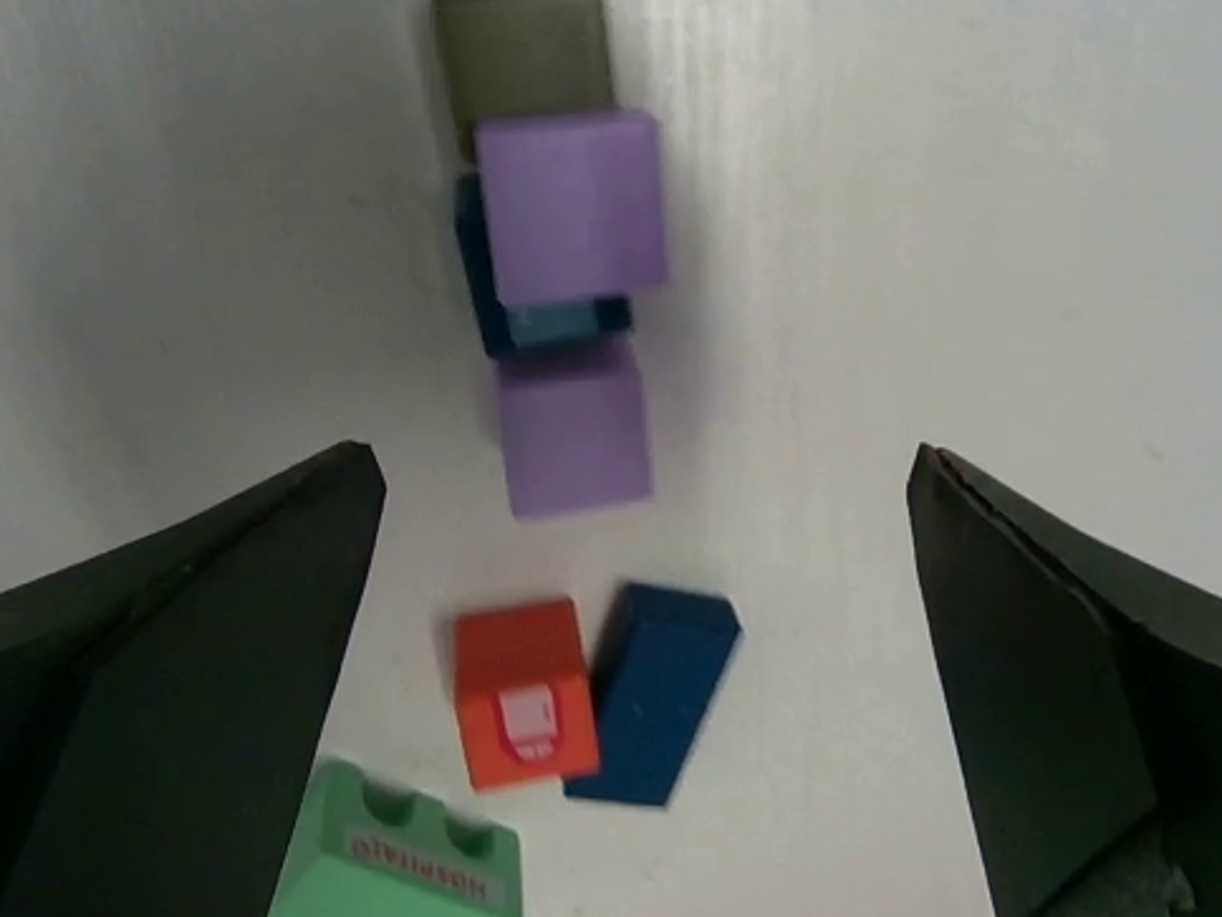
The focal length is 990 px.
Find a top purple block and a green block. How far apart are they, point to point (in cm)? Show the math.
Top purple block: at (569, 178), depth ≈ 16.3 cm
Green block: at (523, 49), depth ≈ 16.7 cm
Difference in the image plane ≈ 2.4 cm
Depth difference = 16.7 − 16.3 = 0.4 cm
Total distance = √(difference in the image plane² + depth difference²) = √(2.4² + 0.4²) = 2.4 cm
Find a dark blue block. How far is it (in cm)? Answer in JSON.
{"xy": [513, 329], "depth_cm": 18.6}
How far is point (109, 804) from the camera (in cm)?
8.0
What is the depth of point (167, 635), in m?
0.089
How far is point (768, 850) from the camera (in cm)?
29.8
